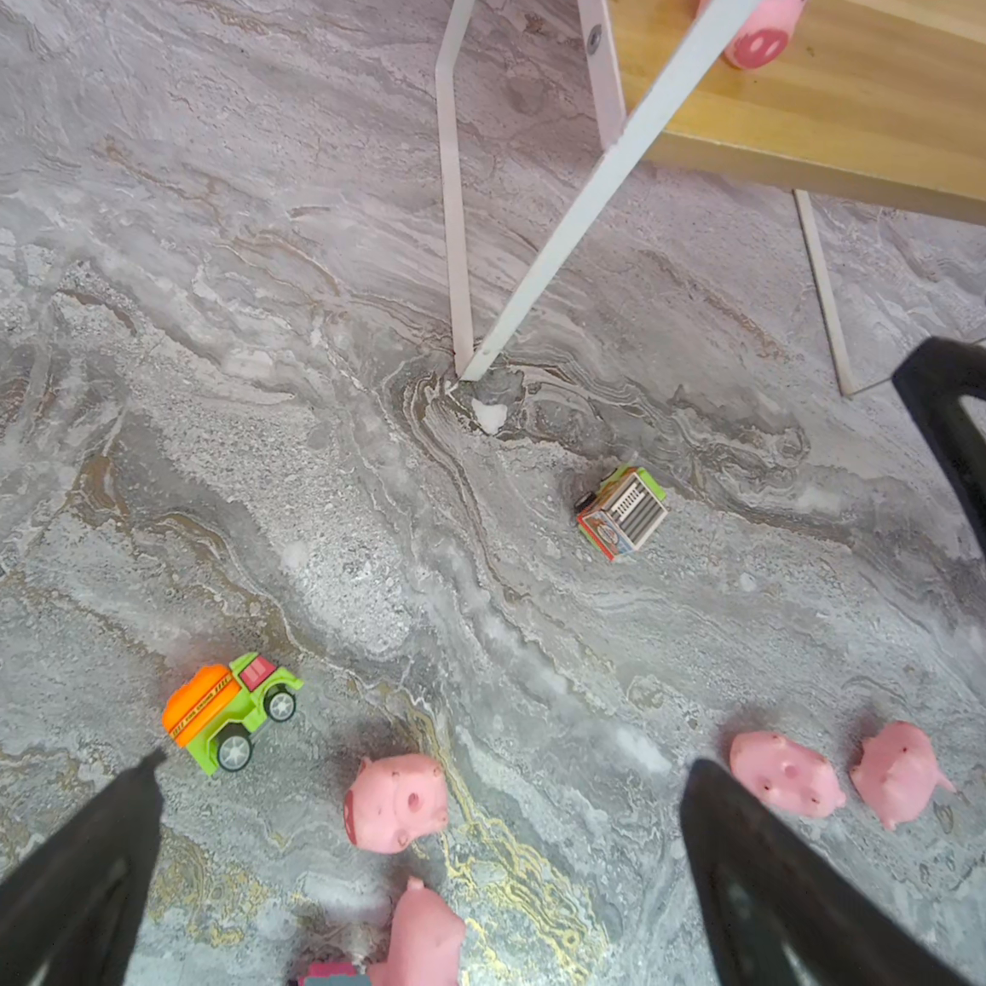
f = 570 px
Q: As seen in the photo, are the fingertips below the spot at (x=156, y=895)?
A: No.
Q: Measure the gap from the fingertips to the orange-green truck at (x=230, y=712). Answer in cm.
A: Approx. 15cm.
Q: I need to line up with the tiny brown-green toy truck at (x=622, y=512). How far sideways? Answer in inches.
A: Right by 4in.
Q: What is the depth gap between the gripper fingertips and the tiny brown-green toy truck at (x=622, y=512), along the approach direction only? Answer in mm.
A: Approx. 180mm.
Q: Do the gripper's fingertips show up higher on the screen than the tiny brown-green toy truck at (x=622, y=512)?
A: No.
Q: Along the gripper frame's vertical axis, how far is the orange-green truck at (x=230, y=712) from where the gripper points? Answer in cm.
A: Down by 9cm.
